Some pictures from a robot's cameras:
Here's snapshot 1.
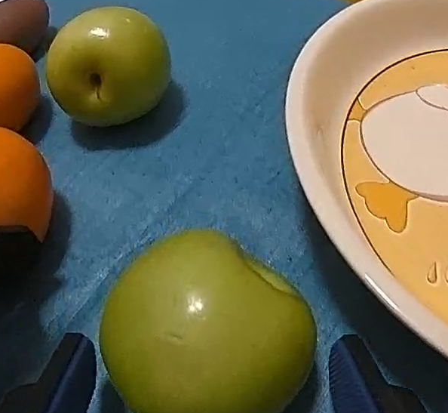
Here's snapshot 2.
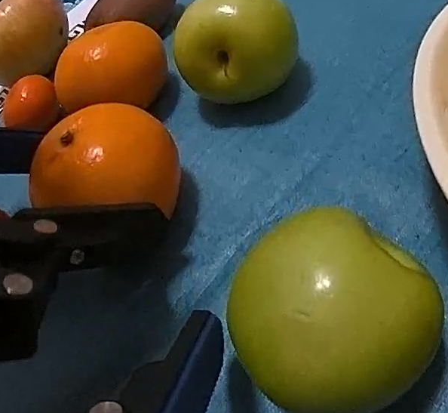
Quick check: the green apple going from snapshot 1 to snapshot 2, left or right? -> right
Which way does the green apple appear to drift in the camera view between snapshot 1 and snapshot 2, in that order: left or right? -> right
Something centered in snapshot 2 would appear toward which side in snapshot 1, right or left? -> left
